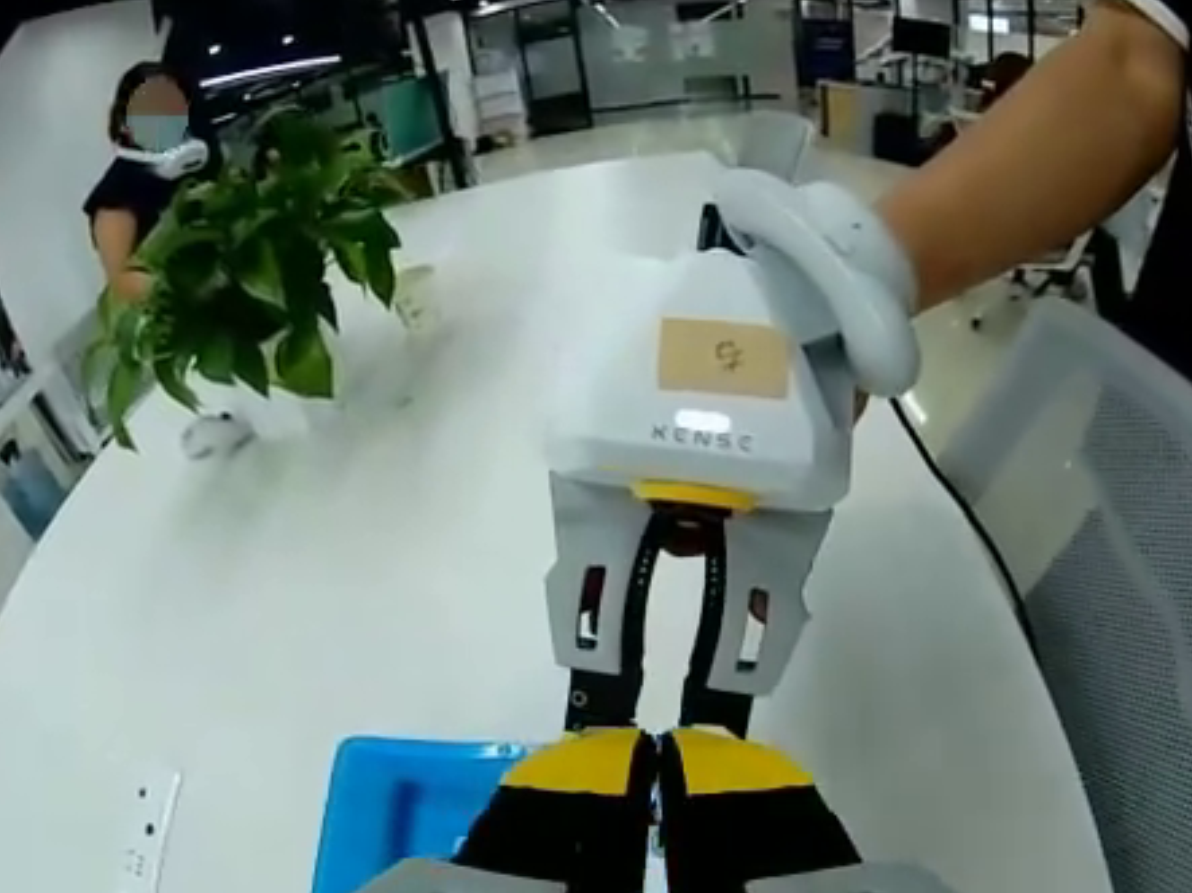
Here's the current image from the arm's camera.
Between the small tan label @ (x=709, y=356) and the blue container @ (x=404, y=800), the one that lies farther from the camera is the blue container.
